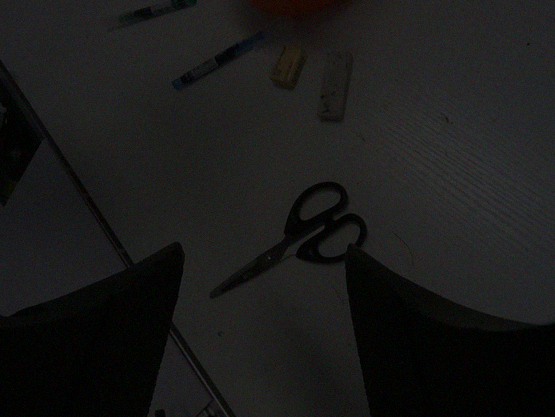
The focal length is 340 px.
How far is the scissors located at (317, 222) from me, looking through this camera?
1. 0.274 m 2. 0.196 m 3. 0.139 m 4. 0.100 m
1.
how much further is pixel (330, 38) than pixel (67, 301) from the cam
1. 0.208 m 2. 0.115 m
1.
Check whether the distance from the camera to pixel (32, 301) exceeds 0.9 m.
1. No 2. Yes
1.
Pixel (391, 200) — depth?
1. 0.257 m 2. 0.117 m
1.
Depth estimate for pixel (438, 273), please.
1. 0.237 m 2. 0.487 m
1.
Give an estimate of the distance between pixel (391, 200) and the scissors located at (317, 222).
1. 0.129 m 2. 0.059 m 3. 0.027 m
2.
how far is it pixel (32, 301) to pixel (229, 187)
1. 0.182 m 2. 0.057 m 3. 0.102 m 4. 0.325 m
4.
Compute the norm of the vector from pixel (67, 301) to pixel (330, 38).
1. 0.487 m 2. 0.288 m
2.
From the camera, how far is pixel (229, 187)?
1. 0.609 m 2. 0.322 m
2.
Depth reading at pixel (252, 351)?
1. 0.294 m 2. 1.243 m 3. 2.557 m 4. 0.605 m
1.
